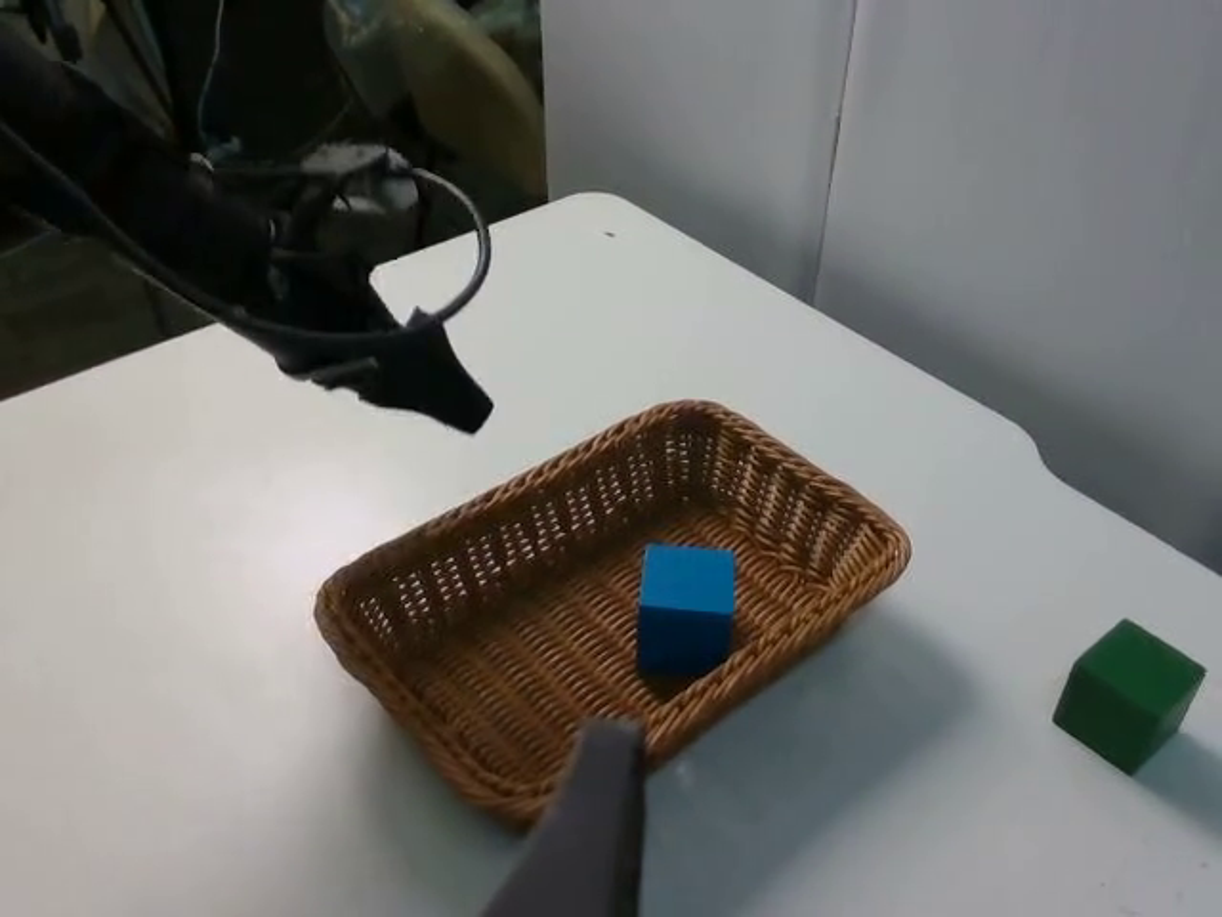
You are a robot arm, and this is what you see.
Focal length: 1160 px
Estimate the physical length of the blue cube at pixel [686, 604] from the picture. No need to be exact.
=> It comes to about 7 centimetres.
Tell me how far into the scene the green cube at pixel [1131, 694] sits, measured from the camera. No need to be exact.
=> Looks like 61 centimetres.
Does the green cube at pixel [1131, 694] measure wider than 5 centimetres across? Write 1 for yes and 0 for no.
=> 1
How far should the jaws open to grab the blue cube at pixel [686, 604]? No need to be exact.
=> 5 centimetres wide.
